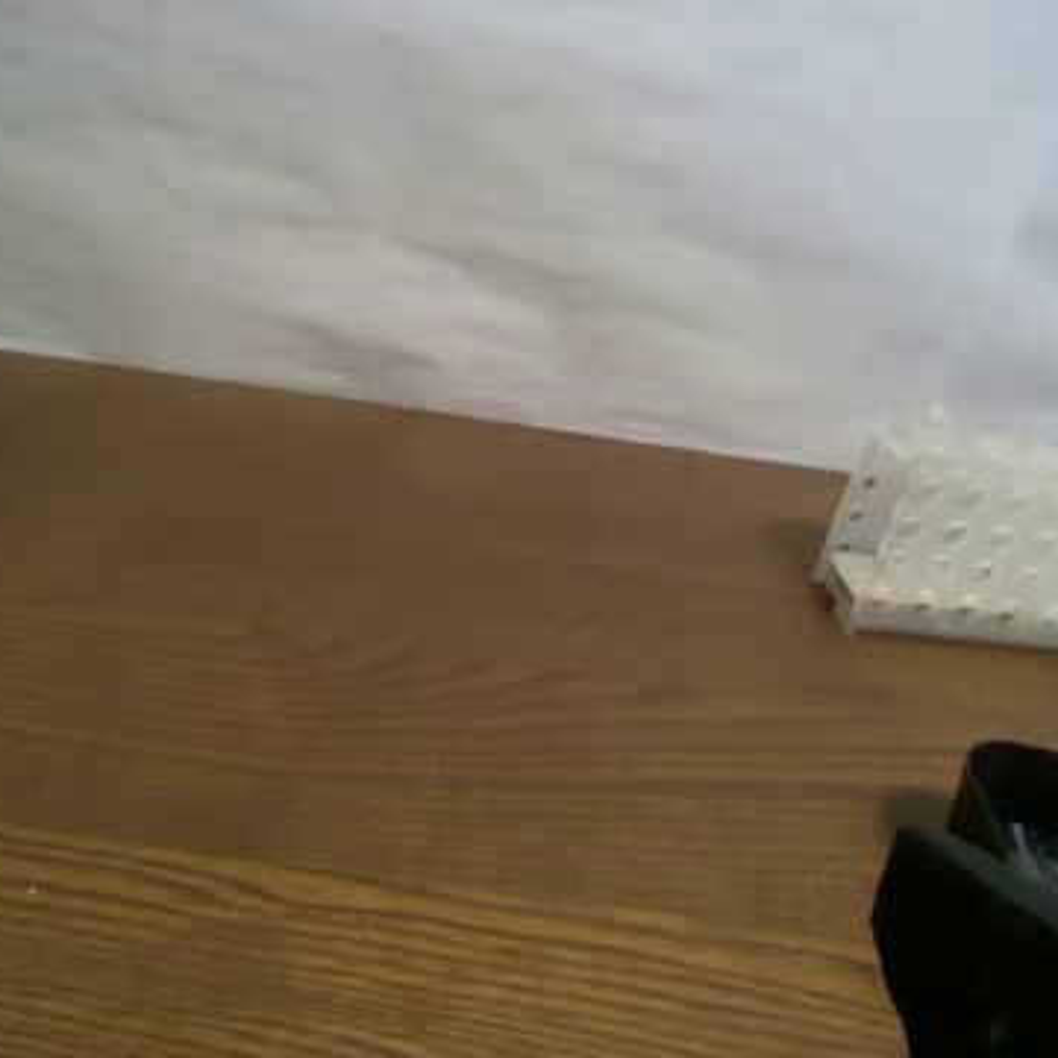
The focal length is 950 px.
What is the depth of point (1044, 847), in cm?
33.2
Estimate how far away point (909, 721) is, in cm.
40.6
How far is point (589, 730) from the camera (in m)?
0.378
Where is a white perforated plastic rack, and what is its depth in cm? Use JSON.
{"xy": [1018, 542], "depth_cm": 43.9}
